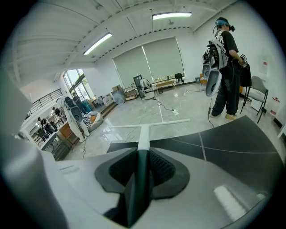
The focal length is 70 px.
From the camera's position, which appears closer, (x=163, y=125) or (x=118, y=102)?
(x=163, y=125)

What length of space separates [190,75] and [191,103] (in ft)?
9.117

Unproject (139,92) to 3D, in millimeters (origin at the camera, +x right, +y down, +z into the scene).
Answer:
(-146, -1134, 3381)

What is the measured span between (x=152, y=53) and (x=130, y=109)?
129.18 inches

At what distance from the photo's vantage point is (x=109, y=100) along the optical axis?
4069 mm

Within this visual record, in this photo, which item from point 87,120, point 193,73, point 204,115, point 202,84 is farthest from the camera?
point 193,73

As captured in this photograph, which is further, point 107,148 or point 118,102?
point 118,102

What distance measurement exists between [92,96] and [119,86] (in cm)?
312.8

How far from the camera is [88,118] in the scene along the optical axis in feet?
7.364

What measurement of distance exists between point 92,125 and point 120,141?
1.598 metres

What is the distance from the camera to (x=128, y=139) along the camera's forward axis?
52.12 inches

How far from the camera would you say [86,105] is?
3964mm

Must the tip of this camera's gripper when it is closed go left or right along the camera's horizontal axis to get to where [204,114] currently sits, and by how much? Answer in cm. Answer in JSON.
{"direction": "right", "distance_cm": 135.0}

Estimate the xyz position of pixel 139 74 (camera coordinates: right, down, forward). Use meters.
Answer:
(-0.191, -2.351, 3.588)

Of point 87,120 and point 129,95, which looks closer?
point 87,120

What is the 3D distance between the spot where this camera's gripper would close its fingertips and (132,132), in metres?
1.416

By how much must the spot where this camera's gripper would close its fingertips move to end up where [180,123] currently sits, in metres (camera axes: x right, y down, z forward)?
(0.766, 0.133, 1.118)

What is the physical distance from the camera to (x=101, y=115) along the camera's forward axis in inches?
99.83

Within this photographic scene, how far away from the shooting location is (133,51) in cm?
292.1

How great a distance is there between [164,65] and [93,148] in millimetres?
4678

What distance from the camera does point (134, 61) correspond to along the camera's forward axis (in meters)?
3.210

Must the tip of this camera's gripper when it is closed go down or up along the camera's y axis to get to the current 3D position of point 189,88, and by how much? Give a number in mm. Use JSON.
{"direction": "up", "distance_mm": 1234}

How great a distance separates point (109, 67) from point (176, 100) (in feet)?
13.720

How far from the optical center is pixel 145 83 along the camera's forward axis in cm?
248.8

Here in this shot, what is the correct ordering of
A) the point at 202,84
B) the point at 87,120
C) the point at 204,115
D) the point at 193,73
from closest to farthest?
the point at 204,115 → the point at 87,120 → the point at 202,84 → the point at 193,73

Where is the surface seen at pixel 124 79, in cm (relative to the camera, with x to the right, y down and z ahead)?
(-111.7, -216.6, 383.5)

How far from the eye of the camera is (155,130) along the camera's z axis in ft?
4.323
